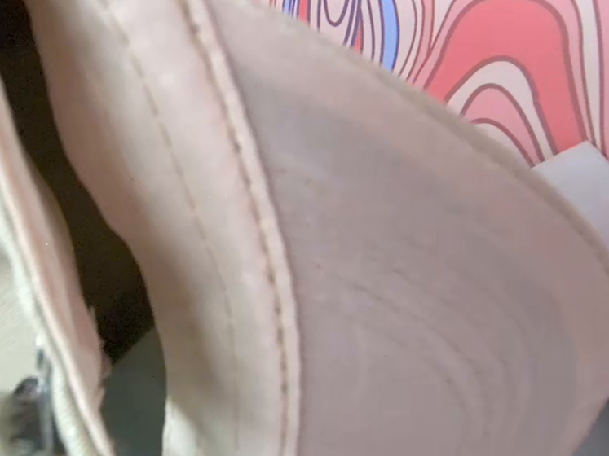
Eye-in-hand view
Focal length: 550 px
Q1. How far is pixel (606, 37) beyond pixel (320, 142) as seen from the camera?
A1. Just about 15.5 in.

Q2. Which one is closer up, pixel (343, 164) or pixel (383, 36)?
A2. That's pixel (343, 164).

Q3. depth from camera for pixel (275, 106)
A3. Depth: 2.7 in.

Q4. Is pixel (599, 115) more in the foreground than pixel (297, 53)?
A4. no

